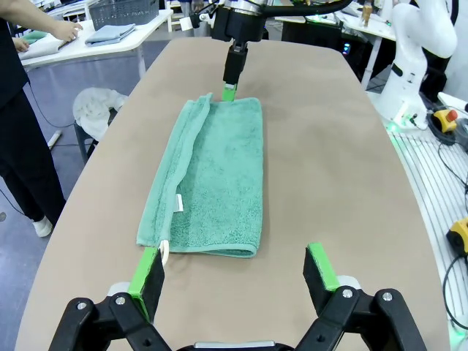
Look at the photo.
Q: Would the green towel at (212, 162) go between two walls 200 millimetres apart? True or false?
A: true
